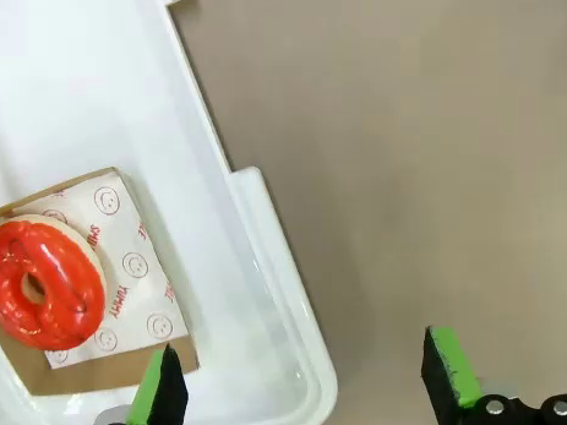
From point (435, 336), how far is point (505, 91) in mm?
190

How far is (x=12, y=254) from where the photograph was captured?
0.236m

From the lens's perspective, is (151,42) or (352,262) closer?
(151,42)

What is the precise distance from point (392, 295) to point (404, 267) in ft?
0.068

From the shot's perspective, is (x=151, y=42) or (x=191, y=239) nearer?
(x=151, y=42)

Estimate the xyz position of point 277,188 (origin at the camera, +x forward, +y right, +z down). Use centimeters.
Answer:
(26.4, -0.4, -1.5)

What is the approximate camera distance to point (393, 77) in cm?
24.8

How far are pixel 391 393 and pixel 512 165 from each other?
18.1 centimetres

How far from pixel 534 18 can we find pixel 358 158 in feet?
0.499

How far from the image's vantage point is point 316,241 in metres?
0.273

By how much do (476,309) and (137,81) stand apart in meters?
0.266

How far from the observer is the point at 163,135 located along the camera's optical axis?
0.822 feet

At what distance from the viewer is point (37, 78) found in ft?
0.793

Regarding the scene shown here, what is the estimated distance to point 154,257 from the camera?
10.44 inches

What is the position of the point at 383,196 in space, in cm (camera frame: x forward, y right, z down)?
(26.5, 6.1, -1.0)

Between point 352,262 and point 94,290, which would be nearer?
point 94,290

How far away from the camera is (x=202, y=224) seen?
26.3 centimetres

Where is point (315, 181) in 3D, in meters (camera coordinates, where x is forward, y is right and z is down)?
(0.263, 0.019, -0.018)

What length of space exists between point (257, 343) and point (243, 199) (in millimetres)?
101

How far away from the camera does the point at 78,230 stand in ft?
0.865

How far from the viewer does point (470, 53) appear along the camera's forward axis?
0.243 meters
